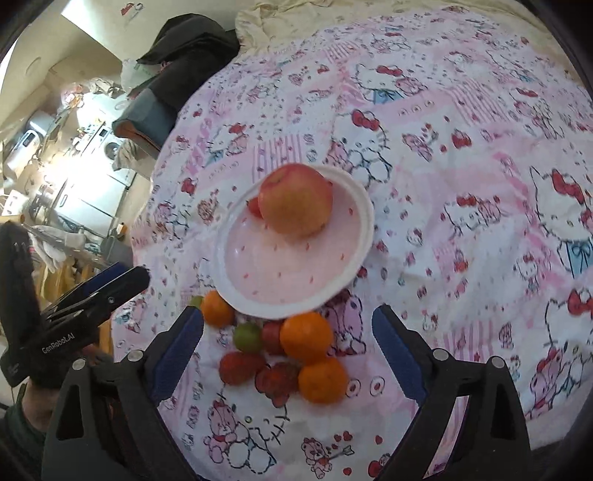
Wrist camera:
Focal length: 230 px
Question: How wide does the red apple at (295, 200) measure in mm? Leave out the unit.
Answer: 83

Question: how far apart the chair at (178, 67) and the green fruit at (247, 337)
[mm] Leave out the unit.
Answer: 1002

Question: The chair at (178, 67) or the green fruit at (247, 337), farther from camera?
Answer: chair

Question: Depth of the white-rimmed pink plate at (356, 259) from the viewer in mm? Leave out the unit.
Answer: 201

